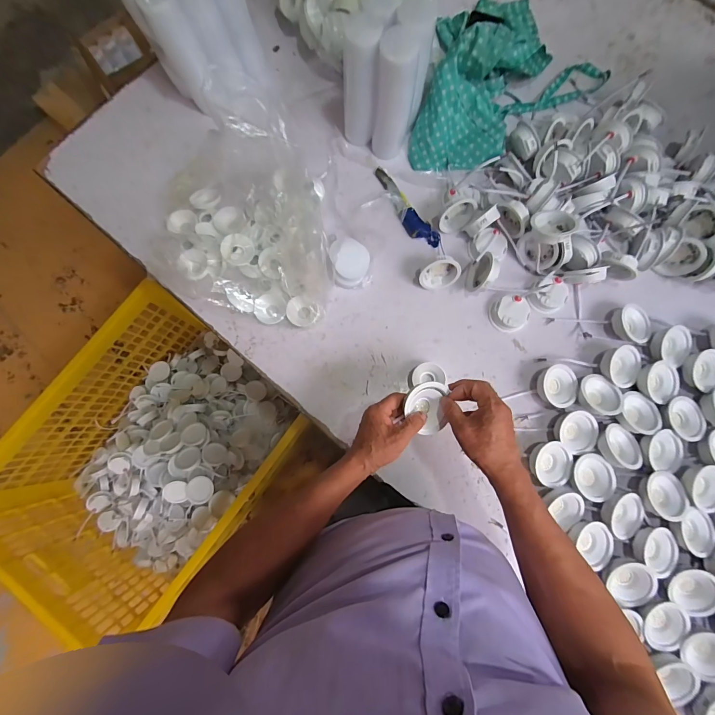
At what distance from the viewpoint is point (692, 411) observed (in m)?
0.590

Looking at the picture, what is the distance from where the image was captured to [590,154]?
0.620 m

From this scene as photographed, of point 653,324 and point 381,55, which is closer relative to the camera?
point 381,55

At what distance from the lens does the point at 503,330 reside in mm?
625

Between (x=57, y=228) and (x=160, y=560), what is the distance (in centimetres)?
152.2

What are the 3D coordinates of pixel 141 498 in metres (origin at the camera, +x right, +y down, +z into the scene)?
(-0.704, 0.459, 1.113)

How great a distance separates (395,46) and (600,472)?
0.747 m

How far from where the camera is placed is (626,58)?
73.5 centimetres

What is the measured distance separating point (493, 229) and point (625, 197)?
0.232 meters

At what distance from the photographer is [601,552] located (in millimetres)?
542

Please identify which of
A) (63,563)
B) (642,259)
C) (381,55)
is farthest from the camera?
(63,563)

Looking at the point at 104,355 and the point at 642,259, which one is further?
the point at 104,355

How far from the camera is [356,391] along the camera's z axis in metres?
0.613

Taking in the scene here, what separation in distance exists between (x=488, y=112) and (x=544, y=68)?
19.4 cm

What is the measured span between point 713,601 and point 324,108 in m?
1.108

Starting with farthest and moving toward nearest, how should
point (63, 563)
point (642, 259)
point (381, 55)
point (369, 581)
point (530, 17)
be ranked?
point (63, 563)
point (530, 17)
point (642, 259)
point (381, 55)
point (369, 581)

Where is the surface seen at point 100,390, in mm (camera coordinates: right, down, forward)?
(-881, 115, 1171)

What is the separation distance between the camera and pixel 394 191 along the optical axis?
67.5 cm

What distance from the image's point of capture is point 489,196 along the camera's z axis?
66.1cm

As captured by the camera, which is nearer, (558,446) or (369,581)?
(369,581)

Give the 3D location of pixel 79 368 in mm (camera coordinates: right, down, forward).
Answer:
(-833, 33, 1024)

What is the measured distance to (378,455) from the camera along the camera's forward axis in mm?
425

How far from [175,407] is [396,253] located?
94.2 cm
